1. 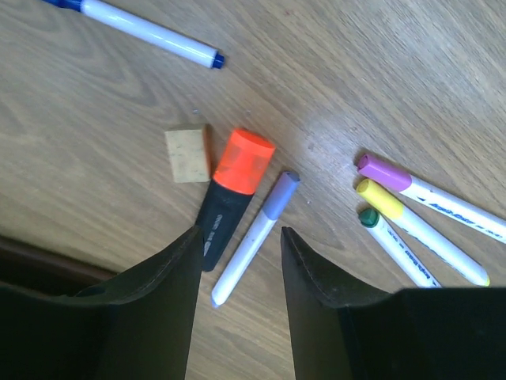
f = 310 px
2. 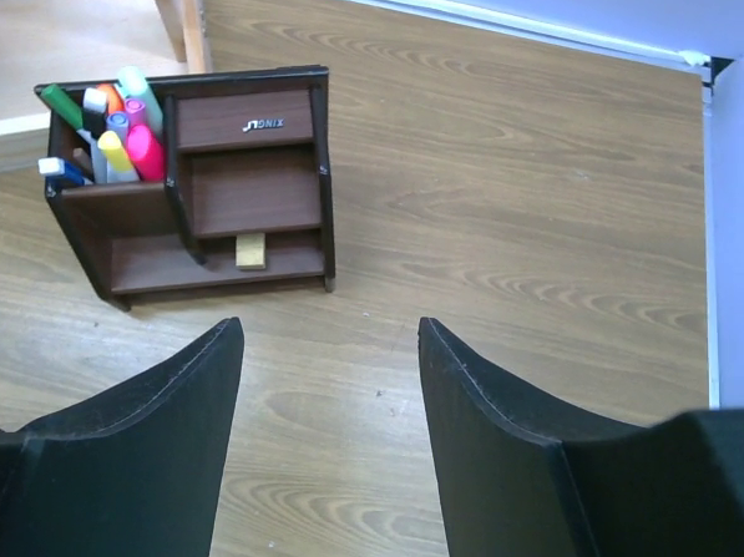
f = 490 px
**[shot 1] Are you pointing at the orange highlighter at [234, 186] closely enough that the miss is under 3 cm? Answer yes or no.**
Yes.

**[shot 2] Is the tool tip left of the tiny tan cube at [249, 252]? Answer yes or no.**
No.

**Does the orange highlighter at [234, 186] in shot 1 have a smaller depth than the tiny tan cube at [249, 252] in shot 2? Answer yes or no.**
Yes.

